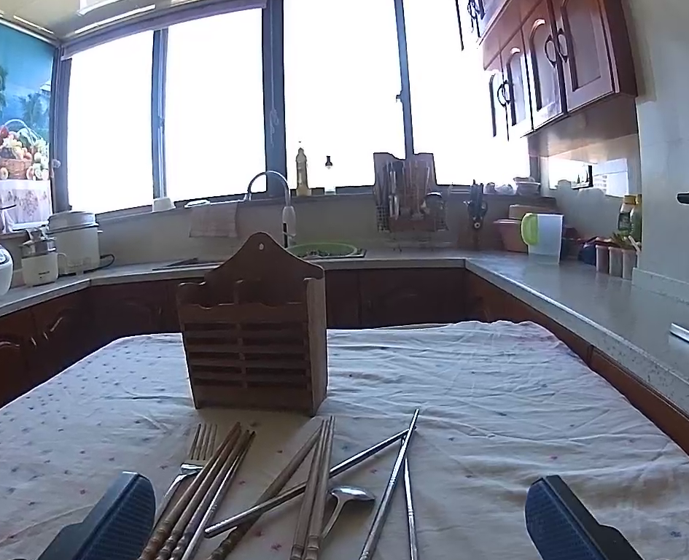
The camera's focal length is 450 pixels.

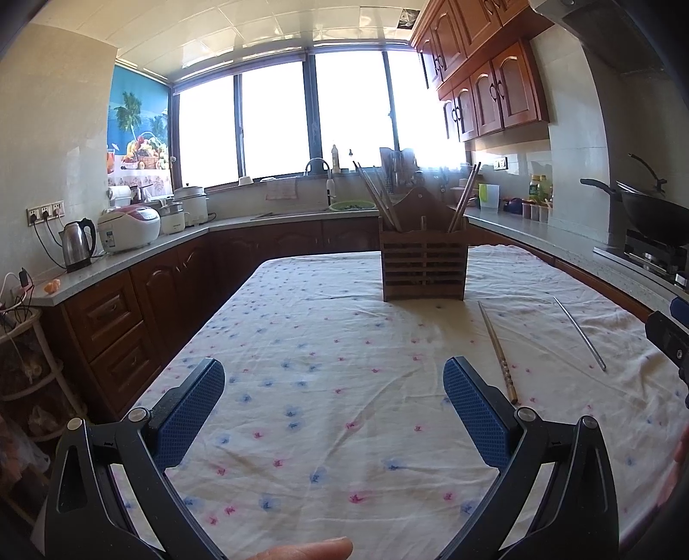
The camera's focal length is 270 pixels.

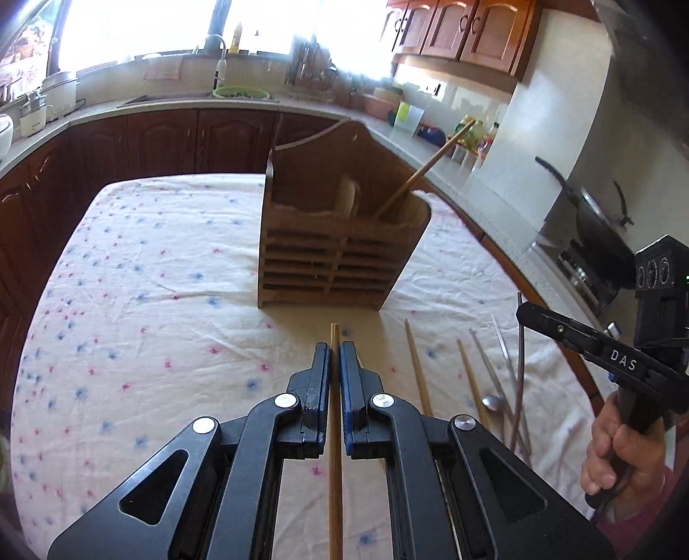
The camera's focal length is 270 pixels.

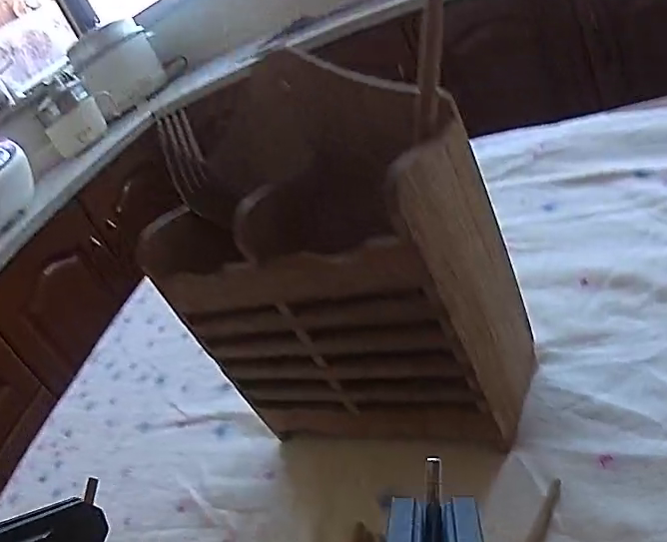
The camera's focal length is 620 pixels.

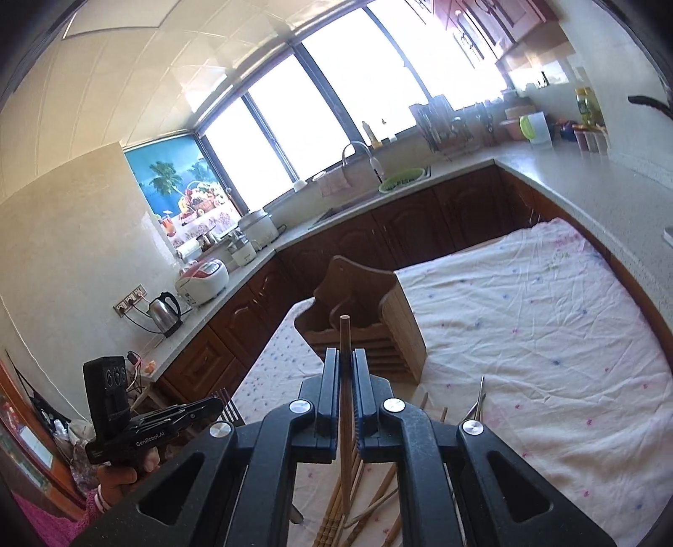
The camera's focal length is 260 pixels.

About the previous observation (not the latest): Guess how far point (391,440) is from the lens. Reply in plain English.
Roughly 11.7 inches.
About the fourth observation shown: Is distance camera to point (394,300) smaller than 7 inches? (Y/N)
N.
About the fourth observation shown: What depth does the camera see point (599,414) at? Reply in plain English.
It's roughly 9.8 inches from the lens.
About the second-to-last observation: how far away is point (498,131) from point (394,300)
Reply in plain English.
Around 46.8 inches.
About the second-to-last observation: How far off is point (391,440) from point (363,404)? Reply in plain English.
roughly 1.2 inches
